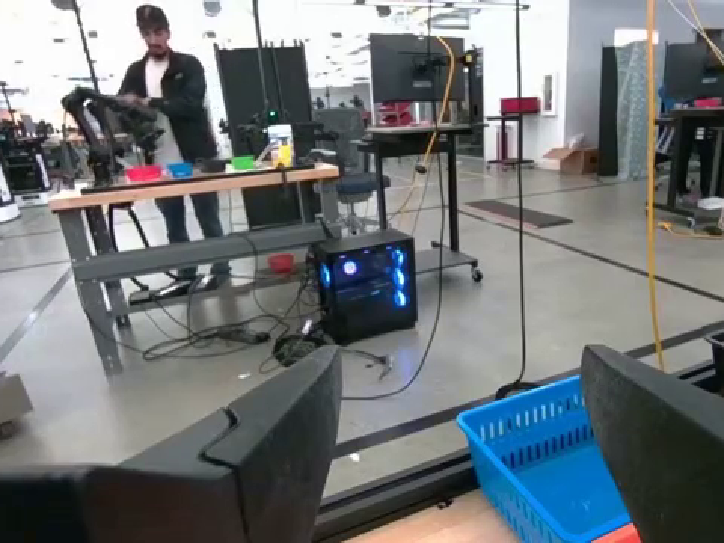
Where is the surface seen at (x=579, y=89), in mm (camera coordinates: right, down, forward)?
(1975, -1648, 4234)

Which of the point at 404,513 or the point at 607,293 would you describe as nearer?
the point at 404,513

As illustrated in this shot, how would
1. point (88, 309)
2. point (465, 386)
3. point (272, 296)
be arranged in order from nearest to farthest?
point (465, 386), point (88, 309), point (272, 296)

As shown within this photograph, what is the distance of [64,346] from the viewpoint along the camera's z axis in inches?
92.69

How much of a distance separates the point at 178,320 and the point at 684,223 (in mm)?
3252

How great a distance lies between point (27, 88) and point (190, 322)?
2.35 m

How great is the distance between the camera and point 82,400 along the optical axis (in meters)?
1.89

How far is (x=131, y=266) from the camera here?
6.665ft

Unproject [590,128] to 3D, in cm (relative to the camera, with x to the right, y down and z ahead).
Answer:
(213.8, -133.4, 436.2)

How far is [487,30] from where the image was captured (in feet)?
13.25

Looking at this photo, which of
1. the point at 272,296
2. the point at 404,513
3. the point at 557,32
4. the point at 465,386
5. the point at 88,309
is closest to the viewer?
the point at 404,513

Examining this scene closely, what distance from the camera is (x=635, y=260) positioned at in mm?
2545

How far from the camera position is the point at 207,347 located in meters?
2.23

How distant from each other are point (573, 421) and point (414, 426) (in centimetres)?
125.7

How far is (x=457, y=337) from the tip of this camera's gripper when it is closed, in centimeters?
201.5

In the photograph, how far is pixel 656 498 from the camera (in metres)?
0.07

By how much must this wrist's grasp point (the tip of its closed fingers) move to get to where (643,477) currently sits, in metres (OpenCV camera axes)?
(0.025, 0.015, -0.031)

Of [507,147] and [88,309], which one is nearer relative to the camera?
[88,309]

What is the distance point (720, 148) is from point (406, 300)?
8.505ft

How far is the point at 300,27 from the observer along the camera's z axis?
355.7 cm

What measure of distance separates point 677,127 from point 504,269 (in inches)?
72.45

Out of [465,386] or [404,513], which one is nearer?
[404,513]

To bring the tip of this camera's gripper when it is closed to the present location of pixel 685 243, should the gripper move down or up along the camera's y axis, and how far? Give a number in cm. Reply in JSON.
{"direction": "up", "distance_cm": 18.9}

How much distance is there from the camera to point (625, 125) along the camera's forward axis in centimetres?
405.1

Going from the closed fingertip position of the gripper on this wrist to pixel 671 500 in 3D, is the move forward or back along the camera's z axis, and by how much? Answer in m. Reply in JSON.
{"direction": "back", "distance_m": 0.039}

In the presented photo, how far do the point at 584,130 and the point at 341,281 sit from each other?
3.37m

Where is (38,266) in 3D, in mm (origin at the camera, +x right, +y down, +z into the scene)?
(-2063, -32, 3353)
